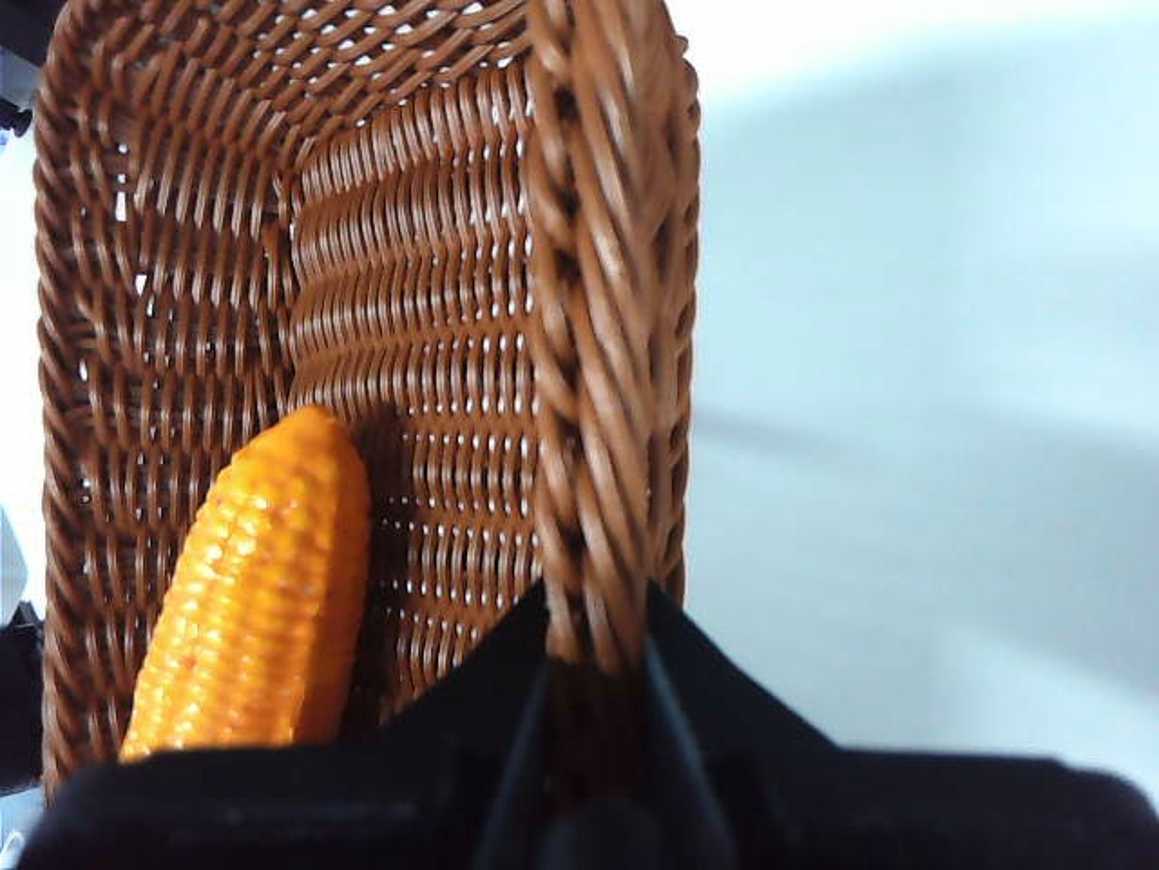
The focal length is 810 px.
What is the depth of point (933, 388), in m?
0.281
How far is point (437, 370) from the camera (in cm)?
20.3
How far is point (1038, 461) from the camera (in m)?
0.259
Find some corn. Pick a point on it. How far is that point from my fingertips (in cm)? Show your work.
Where the fingertips would meet: pixel (593, 590), depth: about 13.4 cm
Corn: pixel (256, 589), depth: about 18.0 cm
Forward = object depth - fingertip depth = 18.0 - 13.4 = 4.6 cm
Right of the fingertips: about -7.4 cm
Down from the fingertips: about 0.9 cm
Distance = sqrt(forward^2 + right^2 + down^2) = sqrt(4.6^2 + (-7.4)^2 + 0.9^2) = 8.8 cm
